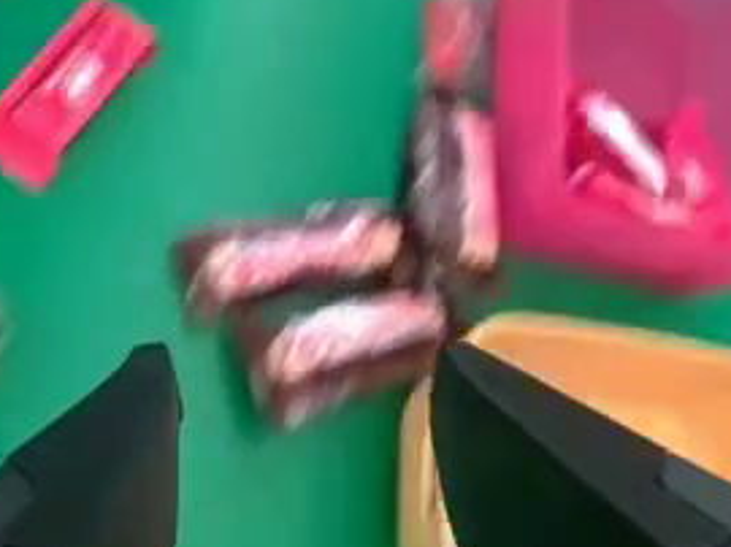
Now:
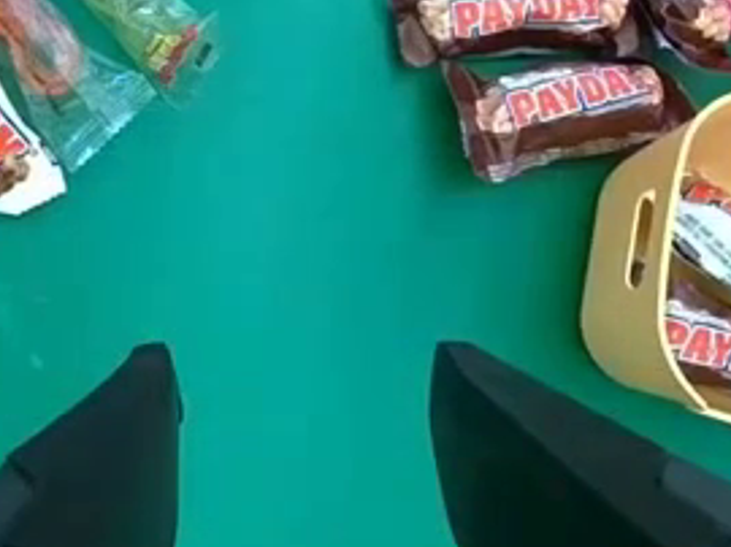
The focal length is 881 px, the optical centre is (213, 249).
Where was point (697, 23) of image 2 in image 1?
[463, 251]
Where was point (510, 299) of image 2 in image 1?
[328, 536]
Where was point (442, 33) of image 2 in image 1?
[226, 290]
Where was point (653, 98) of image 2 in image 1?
[435, 324]
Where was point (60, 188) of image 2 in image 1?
out of view
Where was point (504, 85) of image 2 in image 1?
[291, 330]
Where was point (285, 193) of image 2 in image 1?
hidden
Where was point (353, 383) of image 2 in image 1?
out of view
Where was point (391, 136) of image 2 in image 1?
[192, 389]
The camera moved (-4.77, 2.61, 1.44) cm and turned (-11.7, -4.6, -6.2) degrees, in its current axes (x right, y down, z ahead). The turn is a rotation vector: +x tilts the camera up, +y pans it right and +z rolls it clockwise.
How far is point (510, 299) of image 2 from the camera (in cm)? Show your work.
Same point in image 1: (328, 536)
Lens distortion: small
Without the rotation = (328, 536) rotated by (11.7, 4.6, 6.2) degrees = (373, 363)
Parallax in x = 373 - 510 = -137 px
Pixels from centre = 373 - 213 = 160 px
Depth = (focal length * move right - pixels from centre * move ahead) / parallax = (881 * (-4.77) - 160 * 1.44) / (-137) = (-4202.37 - 230.4) / (-137) = -4432.77 / (-137) = 32.4 cm
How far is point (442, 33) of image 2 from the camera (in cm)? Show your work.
Same point in image 1: (226, 290)
Lens distortion: small
Without the rotation = (226, 290) rotated by (11.7, 4.6, 6.2) degrees = (303, 114)
Parallax in x = 303 - 442 = -139 px
Pixels from centre = 303 - 213 = 90 px
Depth = (focal length * move right - pixels from centre * move ahead) / parallax = (881 * (-4.77) - 90 * 1.44) / (-139) = (-4202.37 - 129.6) / (-139) = -4331.97 / (-139) = 31.2 cm
